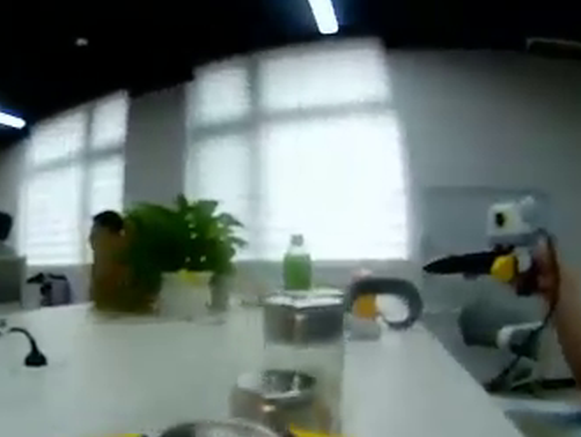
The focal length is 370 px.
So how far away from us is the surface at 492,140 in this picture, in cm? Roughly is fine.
About 246cm.
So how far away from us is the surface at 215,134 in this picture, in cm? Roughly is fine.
About 296cm.
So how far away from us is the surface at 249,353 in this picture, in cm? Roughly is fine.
About 59cm.
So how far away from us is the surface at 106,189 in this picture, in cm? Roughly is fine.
About 320cm.
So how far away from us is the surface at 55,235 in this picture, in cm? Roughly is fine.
About 330cm.
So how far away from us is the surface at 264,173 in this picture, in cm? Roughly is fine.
About 282cm.
